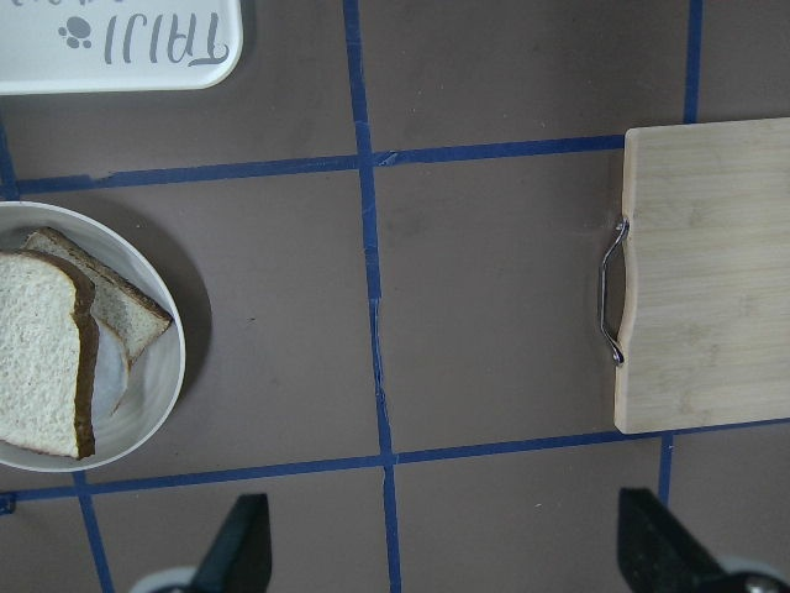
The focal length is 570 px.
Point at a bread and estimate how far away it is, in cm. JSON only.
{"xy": [47, 326], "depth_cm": 37.4}
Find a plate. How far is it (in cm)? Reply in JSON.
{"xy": [157, 371], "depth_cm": 42.7}
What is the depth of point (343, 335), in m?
0.436
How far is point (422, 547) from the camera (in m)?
0.491
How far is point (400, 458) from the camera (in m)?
0.467
